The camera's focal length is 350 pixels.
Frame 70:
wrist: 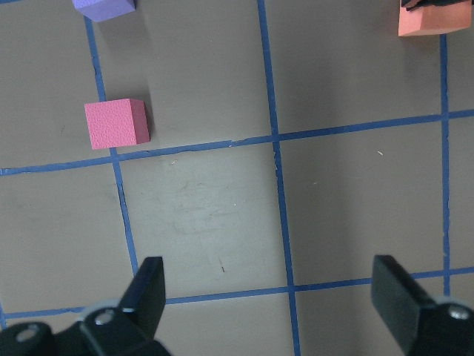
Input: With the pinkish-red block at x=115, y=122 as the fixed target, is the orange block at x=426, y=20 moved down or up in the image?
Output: Down
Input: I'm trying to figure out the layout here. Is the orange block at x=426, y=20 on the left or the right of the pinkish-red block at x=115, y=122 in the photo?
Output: Right
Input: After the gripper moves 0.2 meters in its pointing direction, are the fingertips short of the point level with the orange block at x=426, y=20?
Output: Yes
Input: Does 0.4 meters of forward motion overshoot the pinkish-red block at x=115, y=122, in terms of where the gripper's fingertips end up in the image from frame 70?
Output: Yes
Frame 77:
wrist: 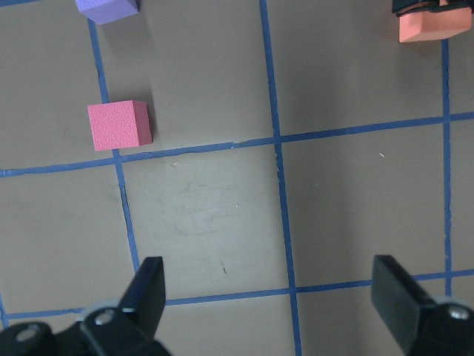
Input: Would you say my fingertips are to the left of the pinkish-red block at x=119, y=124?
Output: No
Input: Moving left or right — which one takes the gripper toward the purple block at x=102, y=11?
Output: Left
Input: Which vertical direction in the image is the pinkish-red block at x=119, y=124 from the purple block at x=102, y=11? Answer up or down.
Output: Down
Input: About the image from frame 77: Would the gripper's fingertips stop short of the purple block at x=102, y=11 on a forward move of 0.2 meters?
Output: Yes
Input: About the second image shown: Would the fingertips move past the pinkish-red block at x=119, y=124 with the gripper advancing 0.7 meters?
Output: Yes
